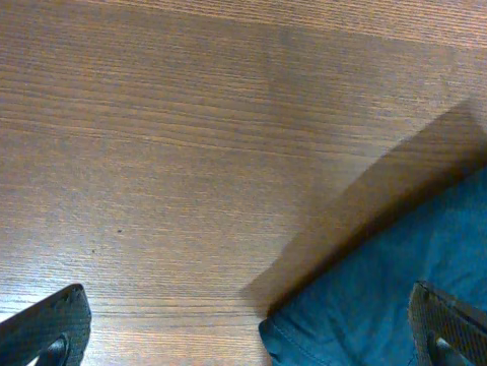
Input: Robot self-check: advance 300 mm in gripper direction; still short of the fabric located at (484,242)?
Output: no
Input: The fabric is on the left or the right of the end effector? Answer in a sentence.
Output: To bring the tool in line with the fabric, nudge it right.
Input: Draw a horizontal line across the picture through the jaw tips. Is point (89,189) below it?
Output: No.
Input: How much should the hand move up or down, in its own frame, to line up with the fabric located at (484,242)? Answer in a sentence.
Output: The gripper's vertical error to the fabric located at (484,242), expressed in its own frame, is 86 mm down.
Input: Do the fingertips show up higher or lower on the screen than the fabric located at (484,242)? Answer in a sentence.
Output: In the photo, the fingertips appear lower than the fabric located at (484,242).
